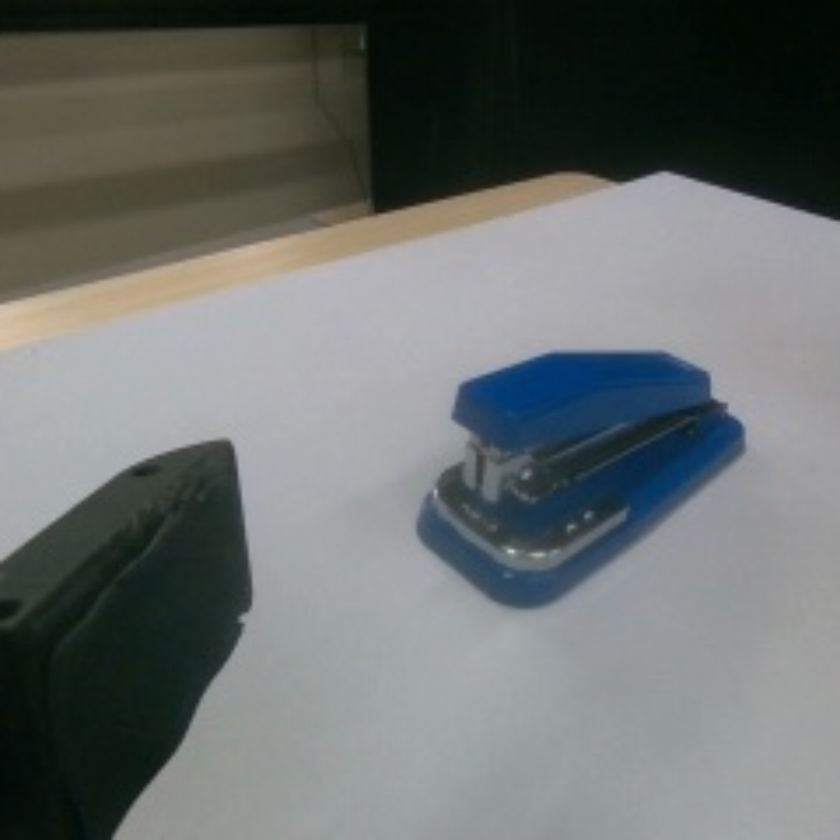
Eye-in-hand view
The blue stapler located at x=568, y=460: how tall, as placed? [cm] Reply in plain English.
It's 6 centimetres tall.
